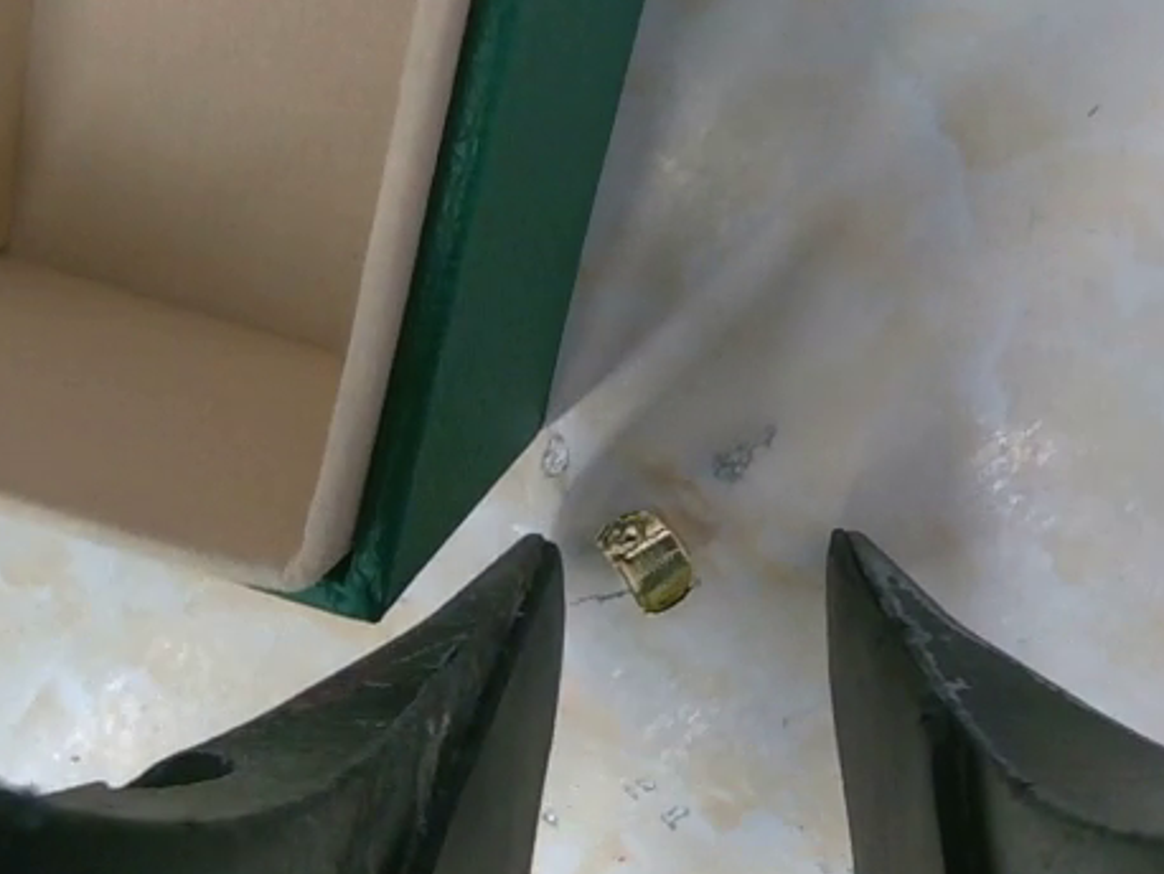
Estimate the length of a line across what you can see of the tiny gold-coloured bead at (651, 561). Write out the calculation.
Real size ≈ 1.4 cm
Edges: (621, 518), (679, 601)
Size in pixels = sqrt((679 - 621)^2 + (601 - 518)^2) = 101 px
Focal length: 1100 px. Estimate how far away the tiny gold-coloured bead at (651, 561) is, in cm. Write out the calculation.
Distance from the camera = focal length * real size / size in pixels = 1100 * 1.4 / 101 = 15.2 cm
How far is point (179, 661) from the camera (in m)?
0.16
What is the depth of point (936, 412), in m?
0.14
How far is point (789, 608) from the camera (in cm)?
15.4
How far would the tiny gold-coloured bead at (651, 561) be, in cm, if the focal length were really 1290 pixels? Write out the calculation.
Distance from the camera = focal length * real size / size in pixels = 1290 * 1.4 / 101 = 17.9 cm
